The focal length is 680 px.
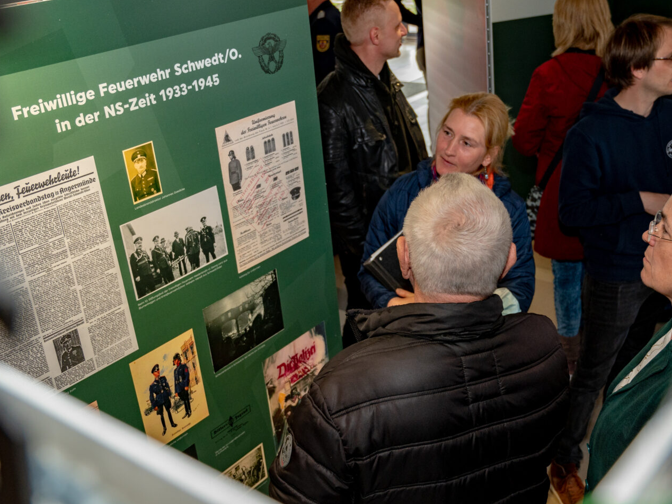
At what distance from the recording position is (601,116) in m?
2.51

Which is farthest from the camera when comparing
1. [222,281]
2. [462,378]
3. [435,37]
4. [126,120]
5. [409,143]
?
[435,37]

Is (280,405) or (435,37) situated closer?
(280,405)

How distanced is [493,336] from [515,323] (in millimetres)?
88

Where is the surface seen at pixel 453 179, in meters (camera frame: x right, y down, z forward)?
(0.29, -0.18, 1.66)

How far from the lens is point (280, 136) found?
2.22 meters

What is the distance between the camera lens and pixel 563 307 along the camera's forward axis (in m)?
3.45

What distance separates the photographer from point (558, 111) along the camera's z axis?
3.34 meters

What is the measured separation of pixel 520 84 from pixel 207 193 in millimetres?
3565

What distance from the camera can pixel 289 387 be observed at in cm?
253

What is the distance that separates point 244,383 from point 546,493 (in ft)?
3.53

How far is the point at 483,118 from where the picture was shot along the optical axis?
260cm

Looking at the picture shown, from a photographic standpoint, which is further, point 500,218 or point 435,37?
point 435,37

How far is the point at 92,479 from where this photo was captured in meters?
0.25

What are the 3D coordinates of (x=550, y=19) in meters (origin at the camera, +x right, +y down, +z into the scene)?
(1.56, -1.69, 4.85)

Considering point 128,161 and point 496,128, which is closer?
point 128,161

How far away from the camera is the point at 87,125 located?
168 centimetres

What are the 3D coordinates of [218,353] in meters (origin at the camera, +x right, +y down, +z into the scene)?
(-0.38, 0.33, 2.20)

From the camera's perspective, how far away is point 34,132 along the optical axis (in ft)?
5.19

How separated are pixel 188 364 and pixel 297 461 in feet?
2.47

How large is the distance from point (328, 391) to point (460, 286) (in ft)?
1.23

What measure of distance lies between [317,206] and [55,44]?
109cm

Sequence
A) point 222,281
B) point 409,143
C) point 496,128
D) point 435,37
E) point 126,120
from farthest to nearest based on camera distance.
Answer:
1. point 435,37
2. point 409,143
3. point 496,128
4. point 222,281
5. point 126,120
